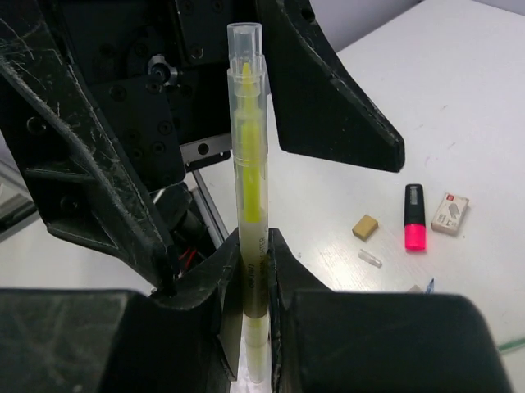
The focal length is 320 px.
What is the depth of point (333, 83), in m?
0.131
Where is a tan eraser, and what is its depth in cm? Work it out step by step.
Position in the image: (367, 224)
Endpoints: (357, 237), (373, 218)
Size in the image = √((373 − 357)² + (237 − 218)²) = 25 px
Real size ≈ 3.6 cm
Distance = focal length × real size ÷ size in the image = 320 × 3.6 ÷ 25 = 46.1 cm
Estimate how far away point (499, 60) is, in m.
0.572
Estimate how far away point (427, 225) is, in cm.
44.5
